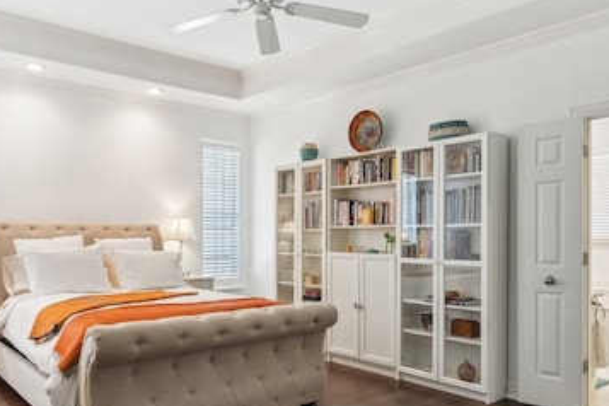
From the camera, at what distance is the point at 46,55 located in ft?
14.9

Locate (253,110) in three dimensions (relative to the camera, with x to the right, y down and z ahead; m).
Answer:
(-0.61, -1.06, 6.49)

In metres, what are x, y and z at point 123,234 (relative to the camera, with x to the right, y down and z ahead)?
(-1.84, 0.32, 5.43)

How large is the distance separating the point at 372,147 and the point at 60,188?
9.88 ft

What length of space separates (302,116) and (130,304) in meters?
3.28

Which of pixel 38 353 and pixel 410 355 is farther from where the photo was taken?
pixel 410 355

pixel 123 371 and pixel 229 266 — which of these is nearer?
pixel 123 371

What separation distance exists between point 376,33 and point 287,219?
2.21 m

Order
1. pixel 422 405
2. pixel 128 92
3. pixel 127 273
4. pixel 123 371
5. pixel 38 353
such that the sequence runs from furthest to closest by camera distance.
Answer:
pixel 128 92 → pixel 127 273 → pixel 422 405 → pixel 38 353 → pixel 123 371

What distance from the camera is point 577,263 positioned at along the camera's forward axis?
13.0ft

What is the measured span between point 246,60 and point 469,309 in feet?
10.3

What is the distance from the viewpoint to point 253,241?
21.9 feet

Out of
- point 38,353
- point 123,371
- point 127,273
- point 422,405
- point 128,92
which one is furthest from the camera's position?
point 128,92

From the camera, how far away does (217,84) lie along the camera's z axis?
5.77 meters

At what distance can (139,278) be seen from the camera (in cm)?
474

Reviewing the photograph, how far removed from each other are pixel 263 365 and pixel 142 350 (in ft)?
3.07

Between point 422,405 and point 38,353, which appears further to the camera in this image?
point 422,405

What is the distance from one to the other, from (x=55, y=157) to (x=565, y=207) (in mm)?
4362

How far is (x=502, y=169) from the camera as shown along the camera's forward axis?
4.43 m

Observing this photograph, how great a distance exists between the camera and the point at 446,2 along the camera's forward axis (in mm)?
4238

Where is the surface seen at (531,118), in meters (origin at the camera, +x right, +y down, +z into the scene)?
(1.68, -0.62, 4.41)

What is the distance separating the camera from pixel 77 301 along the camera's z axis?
3605 millimetres

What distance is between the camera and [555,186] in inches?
162
